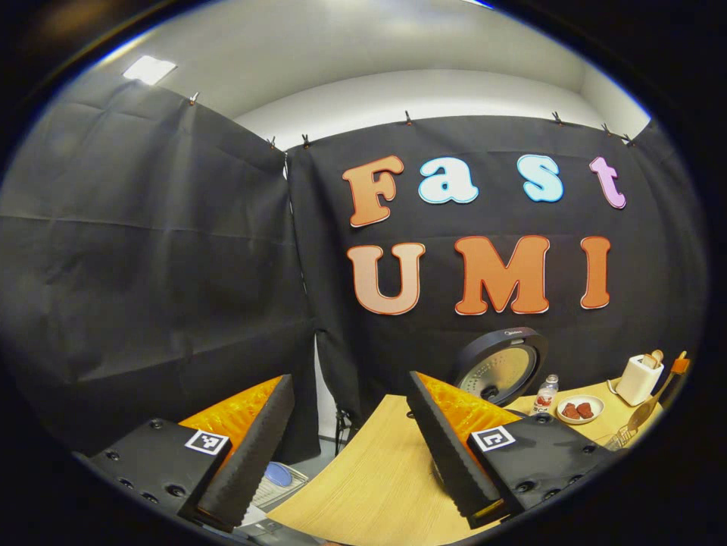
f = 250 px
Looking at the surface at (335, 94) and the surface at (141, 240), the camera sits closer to the surface at (141, 240).
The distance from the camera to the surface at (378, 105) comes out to 0.975 m.
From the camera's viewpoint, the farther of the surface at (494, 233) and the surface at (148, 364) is the surface at (494, 233).
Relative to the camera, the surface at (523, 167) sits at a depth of 0.727 m.
